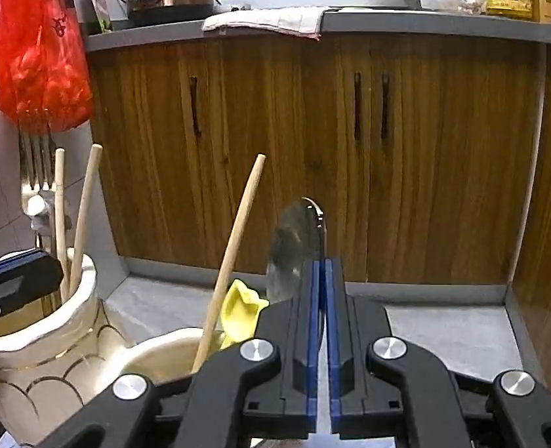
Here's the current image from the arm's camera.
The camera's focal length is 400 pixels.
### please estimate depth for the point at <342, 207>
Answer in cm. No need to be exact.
roughly 100 cm

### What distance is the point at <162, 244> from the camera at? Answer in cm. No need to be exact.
roughly 121 cm

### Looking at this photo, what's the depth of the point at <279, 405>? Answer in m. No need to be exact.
roughly 0.07 m

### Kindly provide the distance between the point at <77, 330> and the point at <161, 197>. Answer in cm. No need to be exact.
roughly 101 cm

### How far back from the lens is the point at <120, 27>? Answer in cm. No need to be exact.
roughly 107 cm

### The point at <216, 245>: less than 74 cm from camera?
no

